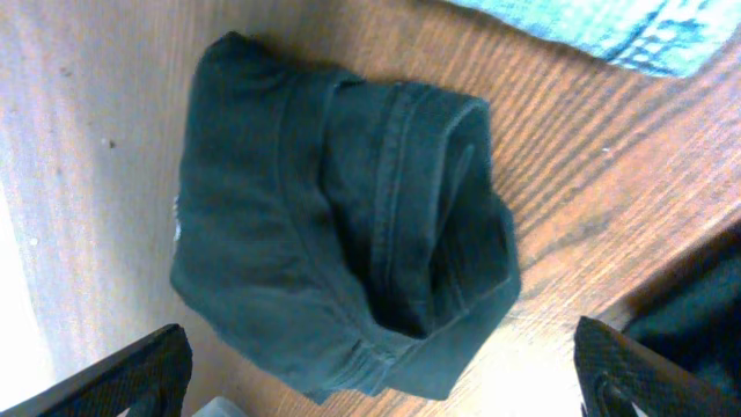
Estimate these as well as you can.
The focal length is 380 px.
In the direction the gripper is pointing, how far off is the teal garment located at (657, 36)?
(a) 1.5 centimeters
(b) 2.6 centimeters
a
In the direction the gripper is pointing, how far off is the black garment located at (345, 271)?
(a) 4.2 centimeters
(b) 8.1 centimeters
a
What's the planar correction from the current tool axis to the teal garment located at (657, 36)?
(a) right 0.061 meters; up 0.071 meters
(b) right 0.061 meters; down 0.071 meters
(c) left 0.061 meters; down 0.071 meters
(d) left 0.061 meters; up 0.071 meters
a
